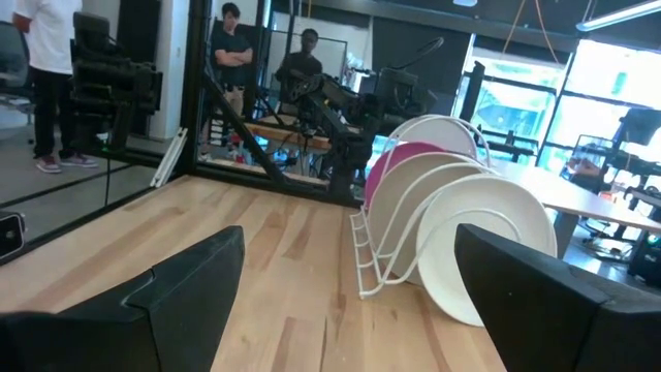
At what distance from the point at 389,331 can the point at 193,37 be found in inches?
26.27

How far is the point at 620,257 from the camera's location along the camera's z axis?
10.011 ft

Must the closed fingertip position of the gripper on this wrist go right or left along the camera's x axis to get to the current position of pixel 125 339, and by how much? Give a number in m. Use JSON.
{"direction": "left", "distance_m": 0.043}

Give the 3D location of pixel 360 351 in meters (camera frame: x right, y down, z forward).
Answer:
(0.034, 0.172, 0.340)

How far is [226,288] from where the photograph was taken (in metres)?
0.091

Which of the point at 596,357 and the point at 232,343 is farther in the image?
the point at 232,343

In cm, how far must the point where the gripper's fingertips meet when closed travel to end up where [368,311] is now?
32.9

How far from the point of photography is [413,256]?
467mm

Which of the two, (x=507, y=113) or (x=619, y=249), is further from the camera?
(x=507, y=113)

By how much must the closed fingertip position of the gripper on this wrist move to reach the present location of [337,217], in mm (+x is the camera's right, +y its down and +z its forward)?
(8, 53, 587)

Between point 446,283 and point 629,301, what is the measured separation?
418mm

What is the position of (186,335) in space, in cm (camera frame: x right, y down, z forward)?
(-3.0, 3.3, 7.1)

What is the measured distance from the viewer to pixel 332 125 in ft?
2.428

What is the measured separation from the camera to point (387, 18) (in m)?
4.350

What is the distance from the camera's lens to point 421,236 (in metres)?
0.437

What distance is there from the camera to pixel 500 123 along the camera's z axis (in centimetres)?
427.5

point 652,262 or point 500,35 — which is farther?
point 500,35

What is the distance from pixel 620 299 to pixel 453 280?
0.417 meters

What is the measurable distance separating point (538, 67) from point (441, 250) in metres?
4.687

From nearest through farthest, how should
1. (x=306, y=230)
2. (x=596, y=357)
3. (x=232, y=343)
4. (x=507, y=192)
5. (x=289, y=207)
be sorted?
(x=596, y=357) → (x=232, y=343) → (x=507, y=192) → (x=306, y=230) → (x=289, y=207)

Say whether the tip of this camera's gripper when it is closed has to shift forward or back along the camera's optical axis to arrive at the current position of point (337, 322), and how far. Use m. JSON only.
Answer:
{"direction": "forward", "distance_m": 0.268}

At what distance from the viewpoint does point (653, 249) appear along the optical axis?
2.783 m

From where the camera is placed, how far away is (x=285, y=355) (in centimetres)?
31.7

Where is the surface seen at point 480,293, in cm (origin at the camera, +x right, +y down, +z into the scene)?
(4.2, 3.1, 9.2)

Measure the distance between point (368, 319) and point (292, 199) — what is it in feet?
1.298

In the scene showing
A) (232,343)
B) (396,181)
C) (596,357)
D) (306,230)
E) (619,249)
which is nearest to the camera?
(596,357)

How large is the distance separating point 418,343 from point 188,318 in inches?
13.97
